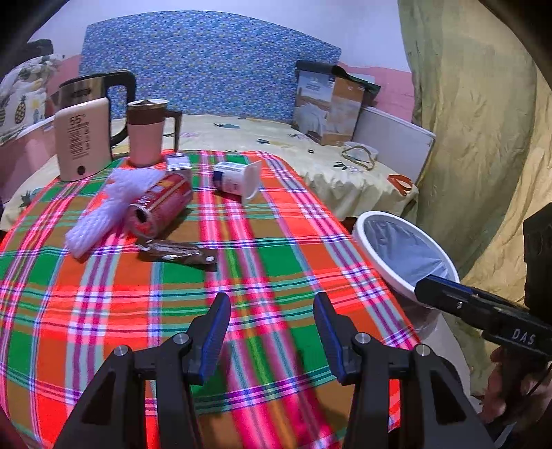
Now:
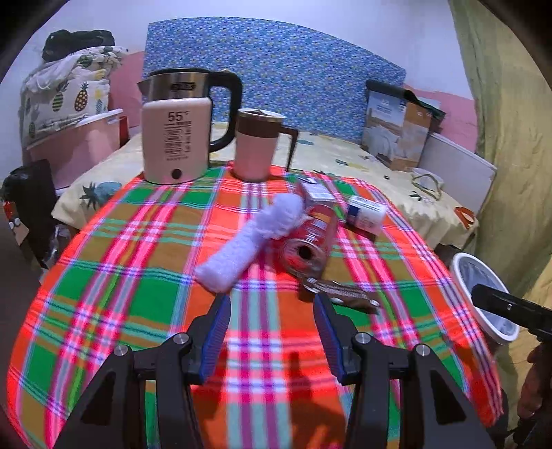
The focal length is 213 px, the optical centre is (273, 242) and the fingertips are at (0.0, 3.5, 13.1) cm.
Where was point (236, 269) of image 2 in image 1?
[90, 238]
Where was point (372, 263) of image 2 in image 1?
[231, 223]
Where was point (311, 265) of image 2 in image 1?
[148, 228]
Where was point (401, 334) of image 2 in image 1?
[244, 292]
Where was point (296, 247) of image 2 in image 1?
[134, 212]
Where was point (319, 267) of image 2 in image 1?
[154, 228]
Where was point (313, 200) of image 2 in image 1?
[168, 171]
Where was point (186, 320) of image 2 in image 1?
[57, 281]
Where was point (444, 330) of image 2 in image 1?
[321, 290]
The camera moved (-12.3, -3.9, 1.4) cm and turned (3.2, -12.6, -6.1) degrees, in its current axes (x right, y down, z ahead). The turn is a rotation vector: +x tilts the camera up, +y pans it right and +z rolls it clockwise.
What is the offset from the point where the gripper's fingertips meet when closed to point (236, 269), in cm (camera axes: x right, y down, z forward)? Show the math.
Same point in image 1: (90, 238)
Lens distortion: too large to triangulate
Depth by eye: about 18.8 cm
Right of the camera = (x - centre x) * depth / focal length = (236 - 273) * 18.8 / 213 = -3.3 cm
Down from the camera = (y - centre y) * depth / focal length = (269 - 242) * 18.8 / 213 = 2.4 cm
From the fingertips = (right, down, depth) - fingertips = (-3.3, 2.4, 18.8) - (0.0, 3.5, 13.1) = (-3.3, -1.1, 5.7) cm
Between the fingers? no
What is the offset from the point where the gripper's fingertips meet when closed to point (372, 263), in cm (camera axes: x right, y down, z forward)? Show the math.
Same point in image 1: (231, 223)
Lens distortion: too large to triangulate
Depth by eye: about 26.1 cm
Right of the camera: about 13.1 cm
Down from the camera: about 2.8 cm
From the fingertips = (right, down, depth) - fingertips = (13.1, 2.8, 26.1) - (0.0, 3.5, 13.1) = (13.1, -0.7, 13.0) cm
Between the fingers? no
